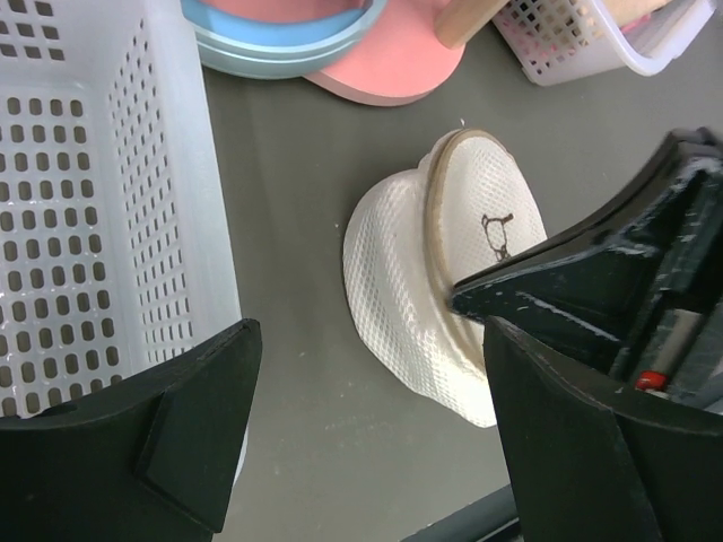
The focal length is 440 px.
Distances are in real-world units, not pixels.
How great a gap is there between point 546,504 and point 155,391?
0.278ft

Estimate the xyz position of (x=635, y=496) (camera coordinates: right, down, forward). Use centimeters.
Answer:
(3.8, 3.2, 6.3)

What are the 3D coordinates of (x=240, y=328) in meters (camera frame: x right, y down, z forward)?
(-0.038, 0.017, 0.132)

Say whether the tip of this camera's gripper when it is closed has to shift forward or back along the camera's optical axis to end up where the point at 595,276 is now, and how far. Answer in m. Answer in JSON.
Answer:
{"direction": "forward", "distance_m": 0.031}

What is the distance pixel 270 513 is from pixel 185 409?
21.8 cm

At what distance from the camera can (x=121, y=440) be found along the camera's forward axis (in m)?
0.068

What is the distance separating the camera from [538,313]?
0.200 meters

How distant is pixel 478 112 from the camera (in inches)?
15.30

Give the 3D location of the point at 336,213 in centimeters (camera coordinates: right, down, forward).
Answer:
(-2.2, -4.1, 31.6)

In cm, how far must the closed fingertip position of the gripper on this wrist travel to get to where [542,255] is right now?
9.3

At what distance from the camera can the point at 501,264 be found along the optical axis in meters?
0.212

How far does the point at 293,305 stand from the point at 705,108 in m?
0.599

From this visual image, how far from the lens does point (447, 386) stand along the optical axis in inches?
10.41

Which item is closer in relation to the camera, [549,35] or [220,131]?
[220,131]

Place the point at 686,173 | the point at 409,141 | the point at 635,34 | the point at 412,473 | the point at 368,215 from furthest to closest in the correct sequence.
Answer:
the point at 635,34 → the point at 409,141 → the point at 412,473 → the point at 368,215 → the point at 686,173

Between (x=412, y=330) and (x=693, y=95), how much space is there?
1.797 ft

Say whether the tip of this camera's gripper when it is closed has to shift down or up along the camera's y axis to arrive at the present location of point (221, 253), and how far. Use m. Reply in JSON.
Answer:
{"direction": "up", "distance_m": 0.026}

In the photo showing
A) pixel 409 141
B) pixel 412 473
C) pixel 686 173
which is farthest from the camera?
pixel 409 141

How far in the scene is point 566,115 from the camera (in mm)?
440

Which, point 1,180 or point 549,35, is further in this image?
point 549,35

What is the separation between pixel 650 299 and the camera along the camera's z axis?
0.164m

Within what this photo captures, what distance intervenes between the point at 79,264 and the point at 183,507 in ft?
0.658

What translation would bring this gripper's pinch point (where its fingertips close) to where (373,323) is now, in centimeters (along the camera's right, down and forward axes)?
(0.3, 1.5, 14.7)

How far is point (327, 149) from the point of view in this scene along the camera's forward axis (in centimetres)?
32.0

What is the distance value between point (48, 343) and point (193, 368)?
0.184 m

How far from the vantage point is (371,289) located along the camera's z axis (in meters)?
0.291

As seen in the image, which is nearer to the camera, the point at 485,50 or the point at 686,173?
the point at 686,173
